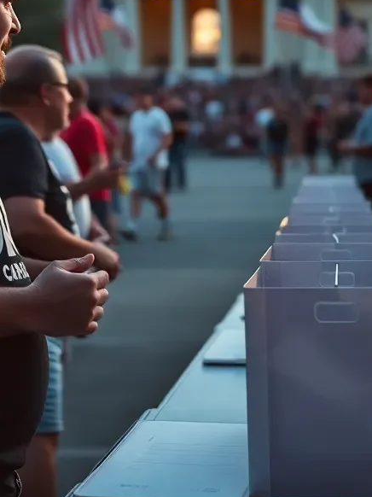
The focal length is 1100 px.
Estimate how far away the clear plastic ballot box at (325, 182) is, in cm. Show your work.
Edge pixels: (301, 180), (355, 181)
True size: about 37.0 cm
Size in the image = sqrt((355 - 301)^2 + (181 - 180)^2) = 54 px
Distance from the camera = focal length * true size / size in the image = 1100 * 37.0 / 54 = 753.7 cm
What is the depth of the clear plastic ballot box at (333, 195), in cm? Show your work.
Edge pixels: (292, 198), (363, 196)
True size: about 33.8 cm
Size in the image = sqrt((363 - 292)^2 + (198 - 196)^2) = 71 px
Distance from the camera = focal length * true size / size in the image = 1100 * 33.8 / 71 = 523.7 cm
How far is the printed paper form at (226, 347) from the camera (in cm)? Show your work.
Edge pixels: (202, 357), (246, 357)
True size: about 13.5 cm
Size in the image = 246 - 202 = 44 px
Distance from the camera = focal length * true size / size in the image = 1100 * 13.5 / 44 = 337.5 cm
